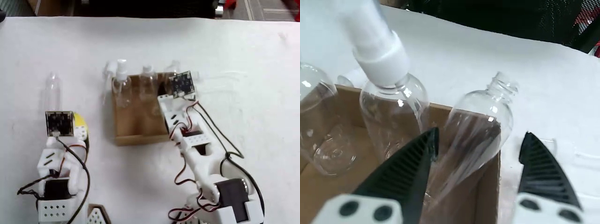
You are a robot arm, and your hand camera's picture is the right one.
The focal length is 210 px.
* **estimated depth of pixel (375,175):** 0.091 m.
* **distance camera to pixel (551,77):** 0.314 m.
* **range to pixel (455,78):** 0.293 m.
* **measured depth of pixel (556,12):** 0.459 m.
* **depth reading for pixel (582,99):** 0.286 m.
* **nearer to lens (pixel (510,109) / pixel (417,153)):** Pixel (417,153).
